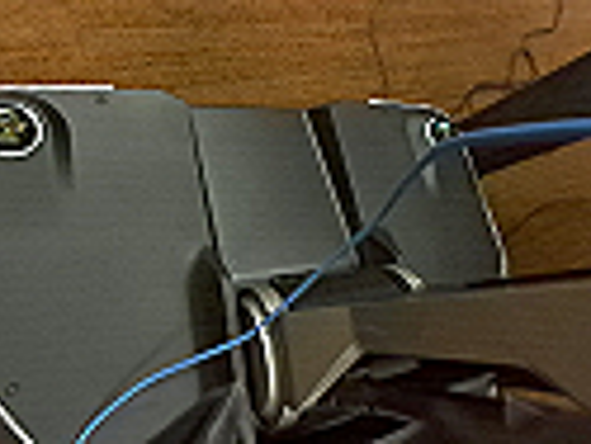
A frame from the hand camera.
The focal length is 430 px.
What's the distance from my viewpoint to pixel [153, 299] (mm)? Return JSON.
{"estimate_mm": 409}

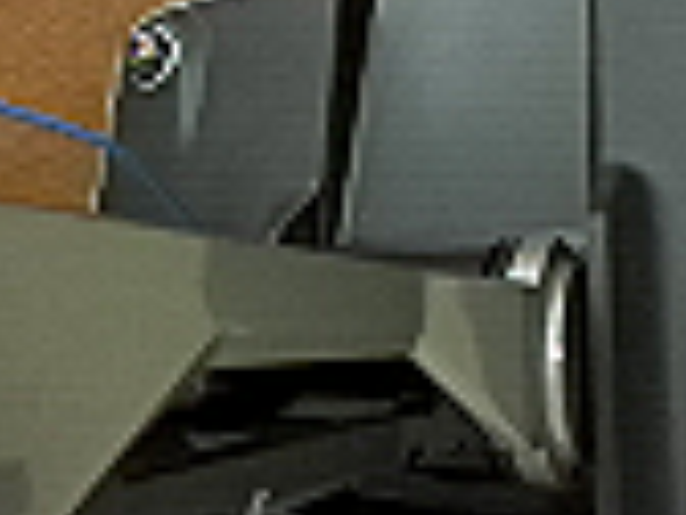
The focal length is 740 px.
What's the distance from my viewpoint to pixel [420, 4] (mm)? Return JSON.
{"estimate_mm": 554}

